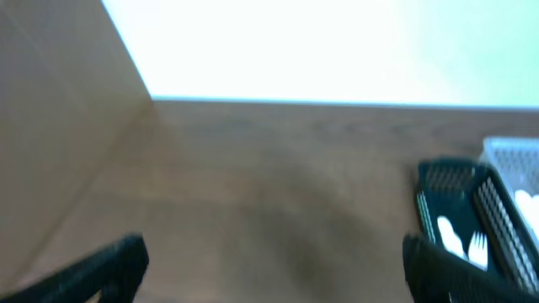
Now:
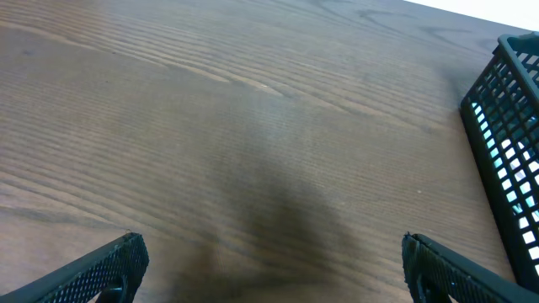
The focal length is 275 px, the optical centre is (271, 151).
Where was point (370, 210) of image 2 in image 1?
[358, 278]
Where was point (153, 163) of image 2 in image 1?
[246, 268]
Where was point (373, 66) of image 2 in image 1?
[357, 174]
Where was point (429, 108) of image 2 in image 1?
[394, 200]
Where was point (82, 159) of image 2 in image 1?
[213, 271]
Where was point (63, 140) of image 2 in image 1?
[202, 261]
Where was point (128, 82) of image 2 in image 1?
[221, 220]
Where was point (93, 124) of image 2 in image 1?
[213, 250]
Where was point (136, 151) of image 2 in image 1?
[236, 262]
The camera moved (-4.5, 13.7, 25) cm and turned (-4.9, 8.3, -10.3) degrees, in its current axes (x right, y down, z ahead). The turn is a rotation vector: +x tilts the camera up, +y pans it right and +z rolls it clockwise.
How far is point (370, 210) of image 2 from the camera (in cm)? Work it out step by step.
Match in image 1: (358, 278)
Lens distortion: small
With the camera's turn undone = (358, 278) rotated by (4.9, -8.3, 10.3) degrees = (293, 257)
Disparity in x = 293 - 370 = -77 px
Pixels from centre = 293 - 271 = 22 px
Depth = (focal length × move right - pixels from centre × move ahead) / disparity = (275 × (-4.5) - 22 × 25) / (-77) = (-1237.5 - 550) / (-77) = -1787.5 / (-77) = 23.2 cm
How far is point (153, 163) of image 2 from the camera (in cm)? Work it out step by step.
Match in image 1: (246, 268)
Lens distortion: small
With the camera's turn undone = (246, 268) rotated by (4.9, -8.3, 10.3) degrees = (188, 234)
Disparity in y = 234 - 163 = 71 px
Pixels from centre = 234 - 151 = 83 px
Depth = (focal length × move down - pixels from centre × move ahead) / disparity = (275 × 13.7 - 83 × 25) / 71 = (3767.5 - 2075) / 71 = 1692.5 / 71 = 23.8 cm
